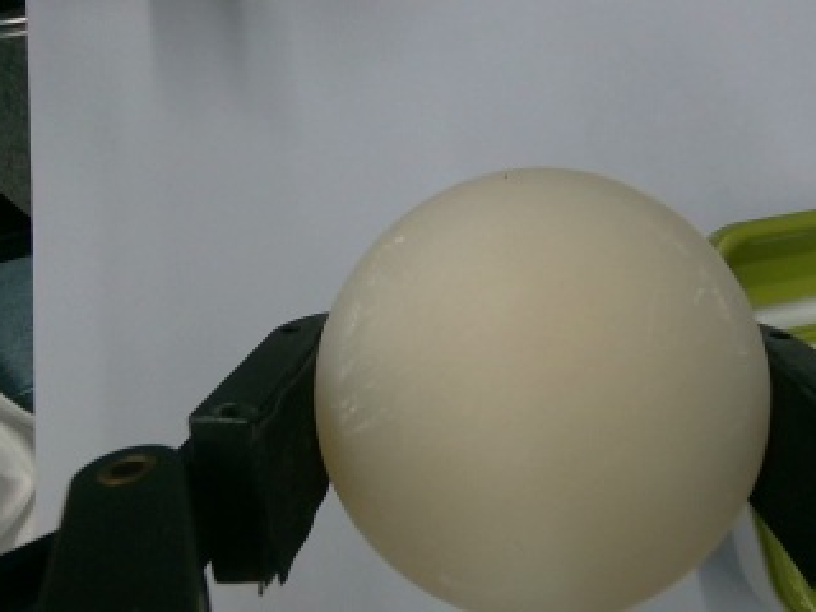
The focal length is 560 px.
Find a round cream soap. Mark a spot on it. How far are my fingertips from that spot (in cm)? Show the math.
Where the fingertips would meet: at (514, 338), depth ≈ 11.2 cm
Round cream soap: at (541, 401), depth ≈ 6.6 cm
Ahead = object depth − fingertip depth = 6.6 − 11.2 = -4.6 cm
Right of the fingertips ≈ 0.0 cm
Down from the fingertips ≈ 0.5 cm
Distance = √(ahead² + right² + down²) = √((-4.6)² + 0.0² + 0.5²) = 4.6 cm
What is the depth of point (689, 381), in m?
0.069
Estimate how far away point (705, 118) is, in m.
0.230
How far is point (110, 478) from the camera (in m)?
0.062
